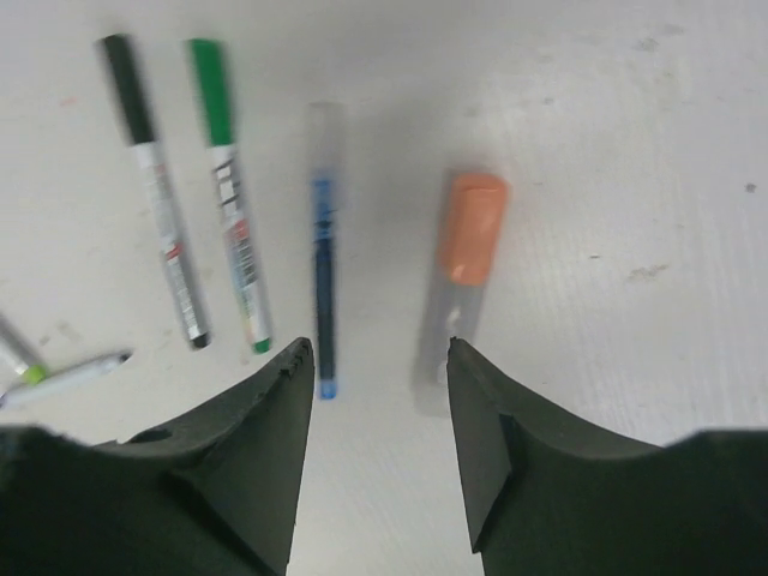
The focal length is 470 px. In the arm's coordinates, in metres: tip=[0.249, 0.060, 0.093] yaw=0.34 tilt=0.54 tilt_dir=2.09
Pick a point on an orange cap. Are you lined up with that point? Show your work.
Orange cap: at (478, 195)
Where the gripper would land: (399, 274)
Error right in the picture: about 0.032 m
Error up in the picture: about 0.040 m
Picture right, in the arm's axes = (cos(yaw), sin(yaw)) = (cos(0.34), sin(0.34)) = (0.943, 0.333)
Picture up, in the arm's axes = (-sin(yaw), cos(yaw)) = (-0.333, 0.943)
Move = error right * picture right + error up * picture up = 0.032 * (0.943, 0.333) + 0.040 * (-0.333, 0.943) = (0.017, 0.048) m
Target = tip + move = (0.249, 0.060) + (0.017, 0.048) = (0.266, 0.108) m
Length of the move = sqrt(0.017^2 + 0.048^2) = 0.051 m
Lined up (within 0.02 m)? 0.051 >= 0.02, so no
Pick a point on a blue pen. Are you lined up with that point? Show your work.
Blue pen: at (327, 117)
Where the gripper would land: (399, 274)
Error right in the picture: about -0.032 m
Error up in the picture: about 0.069 m
Picture right, in the arm's axes = (cos(yaw), sin(yaw)) = (cos(0.34), sin(0.34)) = (0.943, 0.333)
Picture up, in the arm's axes = (-sin(yaw), cos(yaw)) = (-0.333, 0.943)
Move = error right * picture right + error up * picture up = -0.032 * (0.943, 0.333) + 0.069 * (-0.333, 0.943) = (-0.053, 0.054) m
Target = tip + move = (0.249, 0.060) + (-0.053, 0.054) = (0.196, 0.114) m
Length of the move = sqrt((-0.053)^2 + 0.054^2) = 0.076 m
Lined up (within 0.02 m)? 0.076 >= 0.02, so no
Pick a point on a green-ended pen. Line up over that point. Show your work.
Green-ended pen: at (207, 51)
Where the gripper would land: (399, 274)
Error right in the picture: about -0.076 m
Error up in the picture: about 0.094 m
Picture right, in the arm's axes = (cos(yaw), sin(yaw)) = (cos(0.34), sin(0.34)) = (0.943, 0.333)
Picture up, in the arm's axes = (-sin(yaw), cos(yaw)) = (-0.333, 0.943)
Move = error right * picture right + error up * picture up = -0.076 * (0.943, 0.333) + 0.094 * (-0.333, 0.943) = (-0.103, 0.063) m
Target = tip + move = (0.249, 0.060) + (-0.103, 0.063) = (0.146, 0.123) m
Length of the move = sqrt((-0.103)^2 + 0.063^2) = 0.121 m
Lined up to begin with (within 0.02 m)? 0.121 >= 0.02, so no
